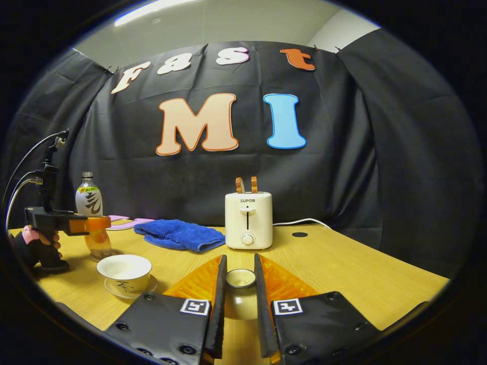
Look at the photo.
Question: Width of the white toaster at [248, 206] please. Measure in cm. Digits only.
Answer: 12.3

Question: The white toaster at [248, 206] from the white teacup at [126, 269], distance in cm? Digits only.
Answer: 31.4

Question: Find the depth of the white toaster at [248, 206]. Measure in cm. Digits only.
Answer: 40.3

